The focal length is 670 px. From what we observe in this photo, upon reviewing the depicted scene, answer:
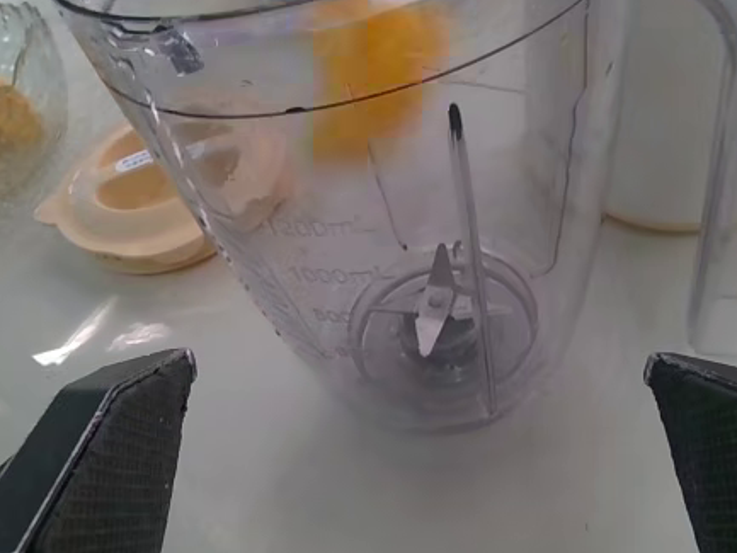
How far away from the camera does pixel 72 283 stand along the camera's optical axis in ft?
1.148

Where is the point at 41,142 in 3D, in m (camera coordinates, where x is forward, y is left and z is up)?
(0.424, 0.203, 0.083)

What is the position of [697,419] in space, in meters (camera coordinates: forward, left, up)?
(0.087, -0.043, -0.019)

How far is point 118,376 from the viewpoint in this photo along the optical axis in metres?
0.081

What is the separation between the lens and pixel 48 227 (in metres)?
0.384

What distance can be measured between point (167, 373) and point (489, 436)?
0.530 ft

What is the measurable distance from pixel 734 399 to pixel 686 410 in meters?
0.013

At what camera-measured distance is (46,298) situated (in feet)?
1.138

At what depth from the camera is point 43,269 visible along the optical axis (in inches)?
14.25

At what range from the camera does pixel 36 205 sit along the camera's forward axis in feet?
1.312

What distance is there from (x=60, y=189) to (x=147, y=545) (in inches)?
13.18

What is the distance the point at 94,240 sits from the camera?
0.338 meters

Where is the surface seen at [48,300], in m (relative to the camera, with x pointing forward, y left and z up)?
(0.345, 0.165, -0.012)

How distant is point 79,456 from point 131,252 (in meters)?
0.278

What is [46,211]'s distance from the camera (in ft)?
1.191

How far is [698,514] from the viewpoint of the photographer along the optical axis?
0.282 ft

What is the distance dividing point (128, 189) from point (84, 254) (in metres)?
0.043
